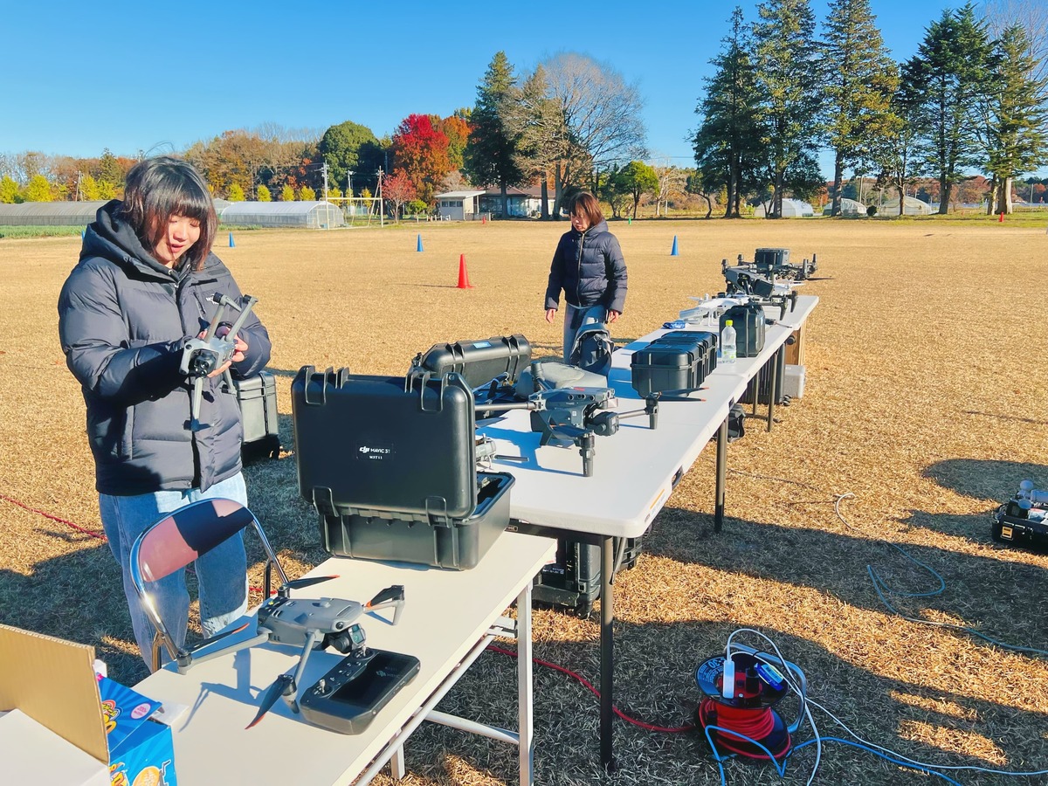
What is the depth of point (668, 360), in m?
3.34
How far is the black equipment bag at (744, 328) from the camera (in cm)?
425.4
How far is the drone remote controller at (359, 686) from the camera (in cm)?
139.4
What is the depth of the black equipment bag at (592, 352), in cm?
374.4
